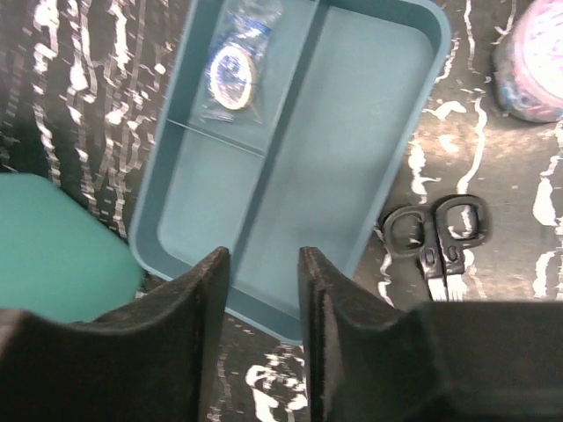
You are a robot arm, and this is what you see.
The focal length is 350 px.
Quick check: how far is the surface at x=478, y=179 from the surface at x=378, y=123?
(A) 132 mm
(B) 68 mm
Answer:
(B) 68 mm
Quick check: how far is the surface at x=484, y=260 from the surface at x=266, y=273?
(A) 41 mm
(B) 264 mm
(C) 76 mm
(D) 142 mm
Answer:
(D) 142 mm
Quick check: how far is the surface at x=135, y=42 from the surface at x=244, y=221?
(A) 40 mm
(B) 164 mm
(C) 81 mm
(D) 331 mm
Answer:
(B) 164 mm
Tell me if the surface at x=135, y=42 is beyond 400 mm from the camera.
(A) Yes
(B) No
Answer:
(B) No
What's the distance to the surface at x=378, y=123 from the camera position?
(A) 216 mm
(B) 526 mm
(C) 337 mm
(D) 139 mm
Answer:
(A) 216 mm
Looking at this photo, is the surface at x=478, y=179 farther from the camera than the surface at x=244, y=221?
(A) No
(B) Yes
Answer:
(A) No
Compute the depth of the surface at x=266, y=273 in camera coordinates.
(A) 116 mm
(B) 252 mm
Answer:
(B) 252 mm
